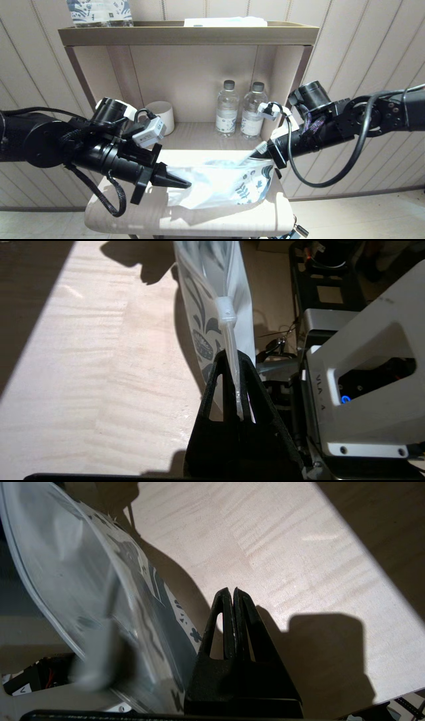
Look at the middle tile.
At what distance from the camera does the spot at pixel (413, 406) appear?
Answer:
20.7 centimetres.
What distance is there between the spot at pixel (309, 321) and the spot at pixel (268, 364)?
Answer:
37.9 centimetres.
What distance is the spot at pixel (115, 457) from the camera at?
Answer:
17.1 centimetres.
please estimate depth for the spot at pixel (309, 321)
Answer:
43.1 centimetres.
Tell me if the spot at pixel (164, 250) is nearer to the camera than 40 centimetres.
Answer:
Yep.
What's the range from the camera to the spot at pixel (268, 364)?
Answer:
79.9 centimetres.
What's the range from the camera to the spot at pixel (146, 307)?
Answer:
23.3 centimetres.
